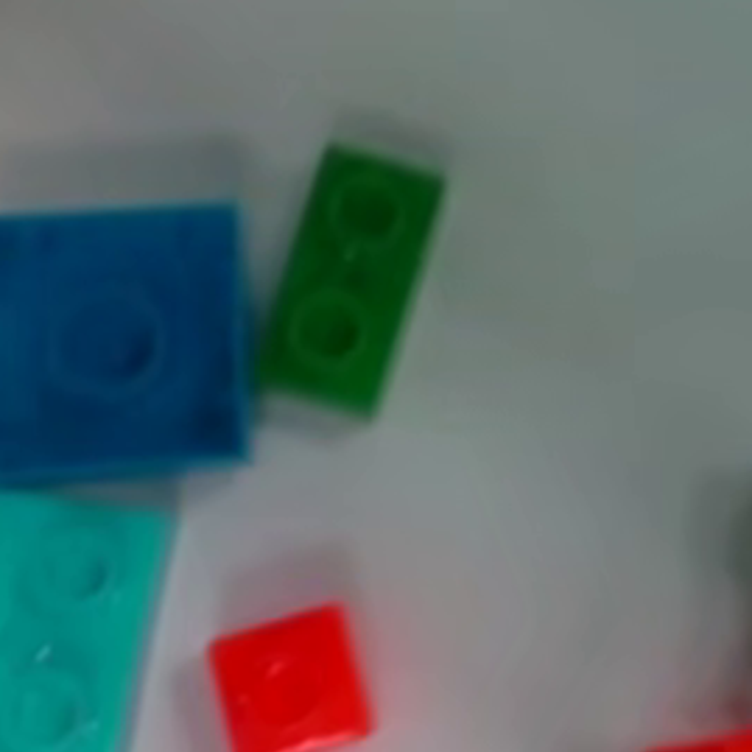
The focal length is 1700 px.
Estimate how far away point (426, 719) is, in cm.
20.1
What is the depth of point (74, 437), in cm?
19.6
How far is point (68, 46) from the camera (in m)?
0.217
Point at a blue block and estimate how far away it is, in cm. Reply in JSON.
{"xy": [107, 336], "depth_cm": 20.0}
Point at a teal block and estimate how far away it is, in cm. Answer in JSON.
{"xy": [1, 630], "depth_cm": 19.1}
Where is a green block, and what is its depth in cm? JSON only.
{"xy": [350, 278], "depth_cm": 20.4}
